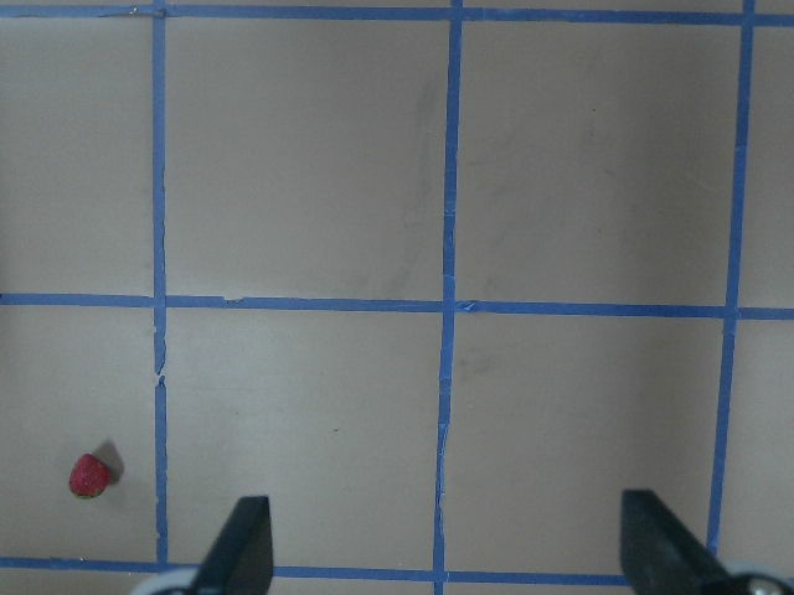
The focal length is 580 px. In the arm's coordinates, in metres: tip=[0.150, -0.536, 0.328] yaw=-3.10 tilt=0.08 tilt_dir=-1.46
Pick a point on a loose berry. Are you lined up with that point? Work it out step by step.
Loose berry: at (88, 475)
Spot straight below the gripper: (420, 360)
Gap right in the image ≈ -0.273 m
Gap up in the image ≈ -0.088 m
Image right, in the arm's axes = (cos(yaw), sin(yaw)) = (cos(-3.10), sin(-3.10)) = (-0.999, -0.042)
Image up, in the arm's axes = (-sin(yaw), cos(yaw)) = (0.042, -0.999)
Move = gap right × image right + gap up × image up = -0.273 × (-0.999, -0.042) + (-0.088) × (0.042, -0.999) = (0.269, 0.099) m
Goal = tip + move = (0.150, -0.536) + (0.269, 0.099) = (0.419, -0.437) m
Distance to move = √(0.269² + 0.099²) = 0.287 m
Lined up (within 0.02 m)? 0.287 ≥ 0.02, so no
